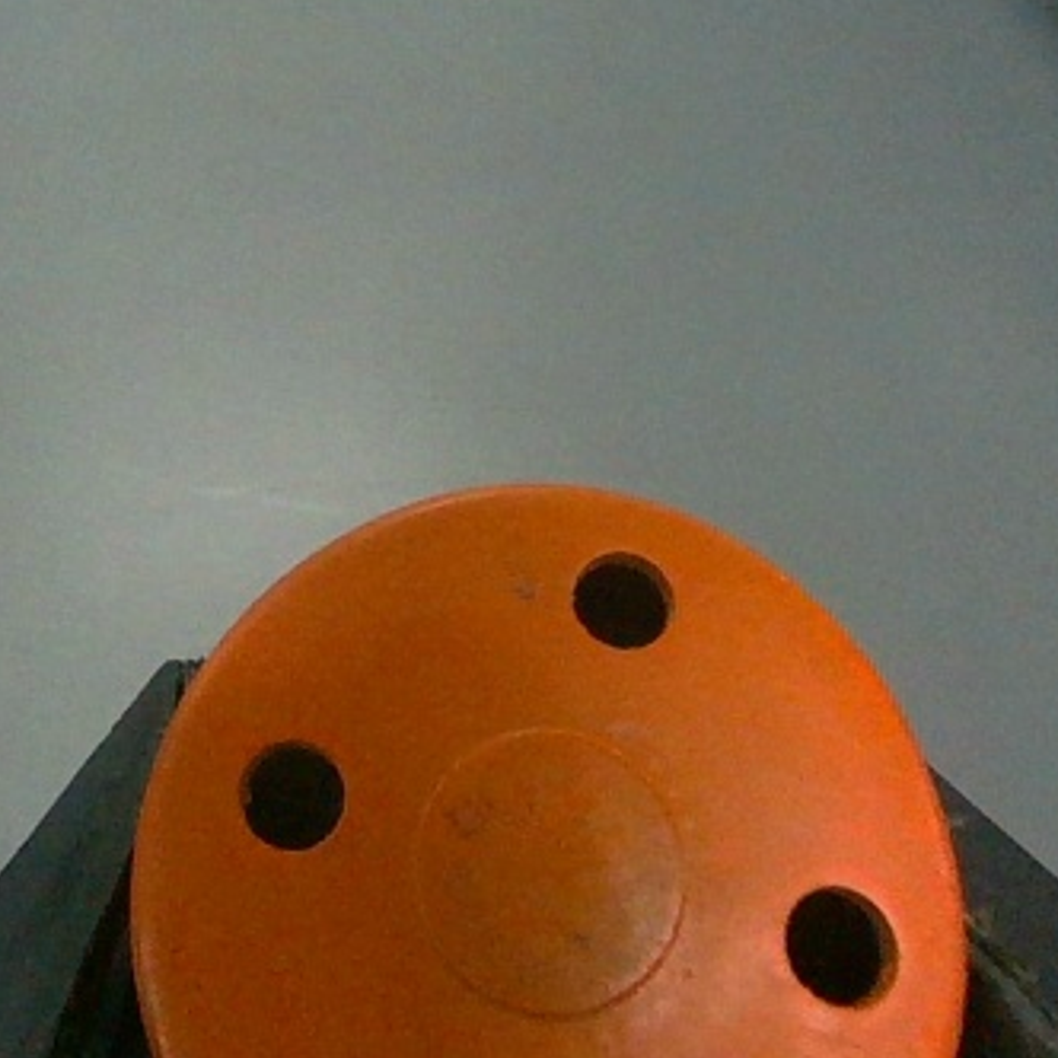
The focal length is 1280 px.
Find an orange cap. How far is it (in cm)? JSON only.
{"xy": [543, 842], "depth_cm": 6.9}
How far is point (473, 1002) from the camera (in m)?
0.066
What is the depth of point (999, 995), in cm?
7.3
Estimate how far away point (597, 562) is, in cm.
7.4
